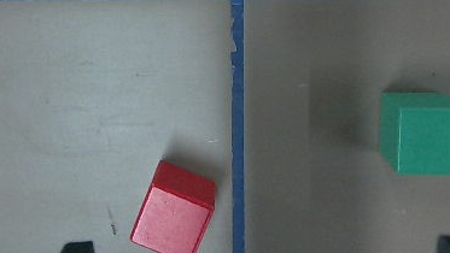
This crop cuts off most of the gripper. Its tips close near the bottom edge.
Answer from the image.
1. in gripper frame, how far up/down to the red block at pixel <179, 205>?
Down 0.082 metres.
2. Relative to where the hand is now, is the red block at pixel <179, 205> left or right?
Left.
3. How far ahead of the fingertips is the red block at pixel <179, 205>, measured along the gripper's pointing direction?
0.237 metres.
